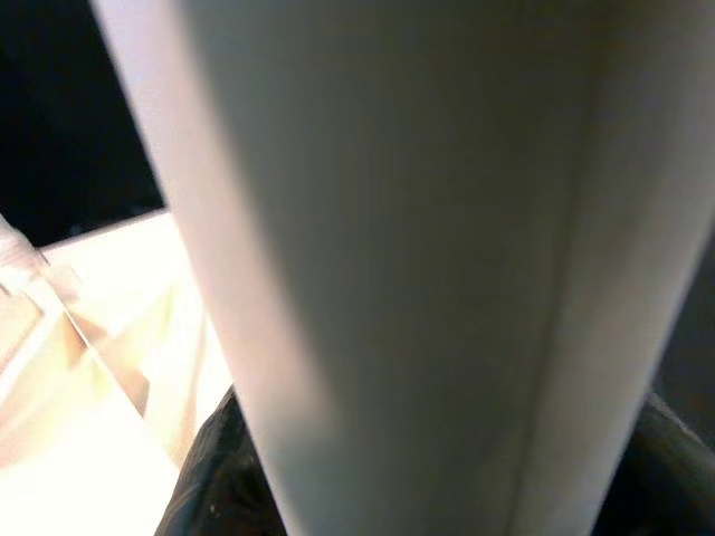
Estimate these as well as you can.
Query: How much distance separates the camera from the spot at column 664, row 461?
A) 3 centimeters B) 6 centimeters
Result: B
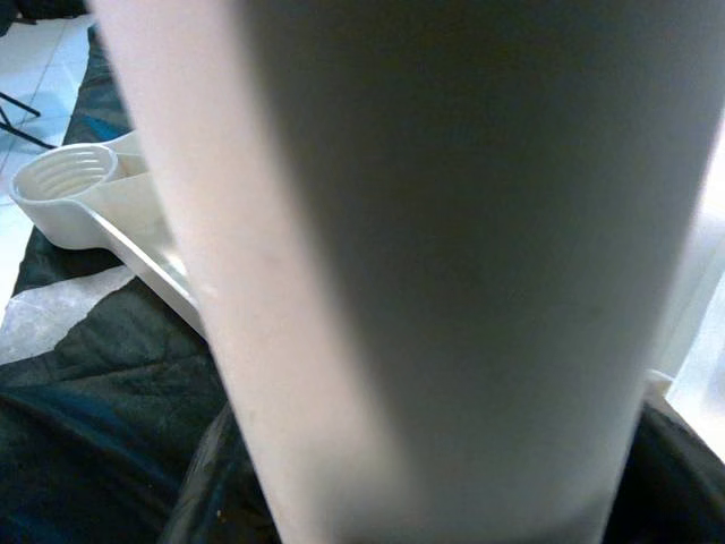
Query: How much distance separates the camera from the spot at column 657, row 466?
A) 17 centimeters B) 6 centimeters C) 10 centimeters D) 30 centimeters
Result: B
